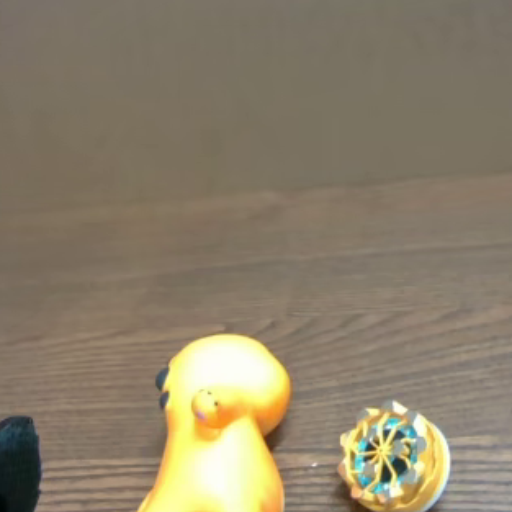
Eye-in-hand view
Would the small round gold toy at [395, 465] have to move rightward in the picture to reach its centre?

no

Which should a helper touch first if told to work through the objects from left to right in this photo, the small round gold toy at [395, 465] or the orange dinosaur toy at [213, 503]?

the orange dinosaur toy

